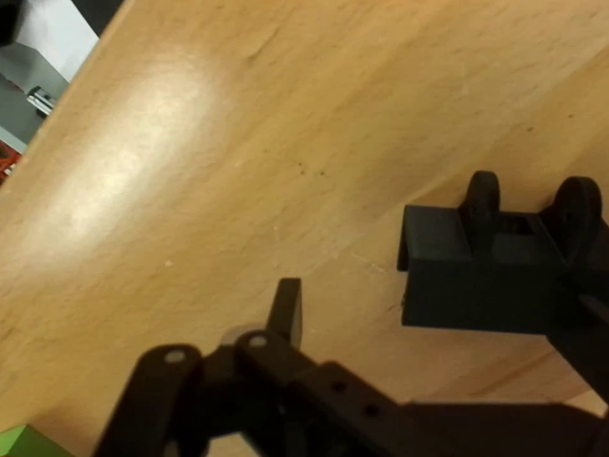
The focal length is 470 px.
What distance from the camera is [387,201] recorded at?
0.568ft

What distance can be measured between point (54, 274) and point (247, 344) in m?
0.14

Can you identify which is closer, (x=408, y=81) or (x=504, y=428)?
(x=504, y=428)

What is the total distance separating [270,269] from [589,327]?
120 mm

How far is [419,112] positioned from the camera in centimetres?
15.4

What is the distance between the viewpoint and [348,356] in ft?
0.73

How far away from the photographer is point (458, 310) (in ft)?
0.52

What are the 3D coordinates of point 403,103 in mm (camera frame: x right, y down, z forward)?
(33, -42, 153)

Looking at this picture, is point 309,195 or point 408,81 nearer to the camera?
point 408,81

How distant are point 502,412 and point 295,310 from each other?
64 mm

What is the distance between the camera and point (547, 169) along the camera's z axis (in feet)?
0.52

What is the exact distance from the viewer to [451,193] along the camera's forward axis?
0.550 ft

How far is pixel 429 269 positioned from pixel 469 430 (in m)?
0.07

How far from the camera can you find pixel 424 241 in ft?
0.51

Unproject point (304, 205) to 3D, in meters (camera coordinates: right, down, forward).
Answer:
(0.000, -0.009, 0.180)

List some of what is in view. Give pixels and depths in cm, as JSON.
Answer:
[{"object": "near-black two-lugged bracket", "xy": [477, 292], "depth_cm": 15.3}]

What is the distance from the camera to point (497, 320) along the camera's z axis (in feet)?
0.52

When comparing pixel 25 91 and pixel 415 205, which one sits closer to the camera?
pixel 415 205
